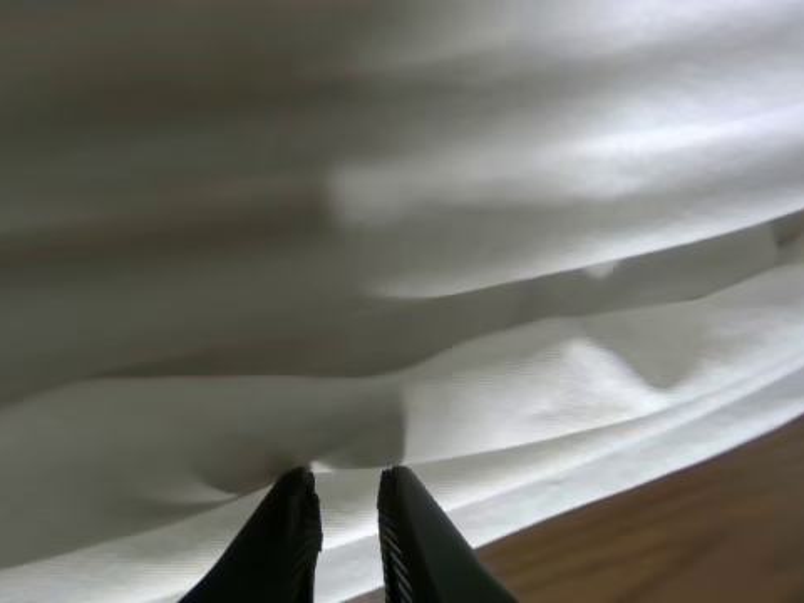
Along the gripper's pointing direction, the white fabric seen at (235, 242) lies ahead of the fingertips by 1.2 centimetres.
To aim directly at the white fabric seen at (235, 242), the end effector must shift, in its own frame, up.
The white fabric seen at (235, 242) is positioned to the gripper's left.
